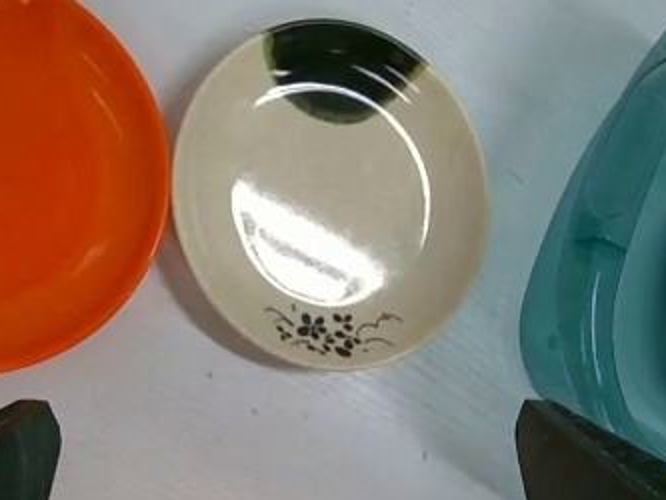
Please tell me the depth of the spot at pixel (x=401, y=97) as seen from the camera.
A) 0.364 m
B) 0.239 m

A

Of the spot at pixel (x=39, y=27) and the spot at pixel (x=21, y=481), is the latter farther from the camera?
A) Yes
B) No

B

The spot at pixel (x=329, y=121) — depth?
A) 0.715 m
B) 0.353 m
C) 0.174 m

B

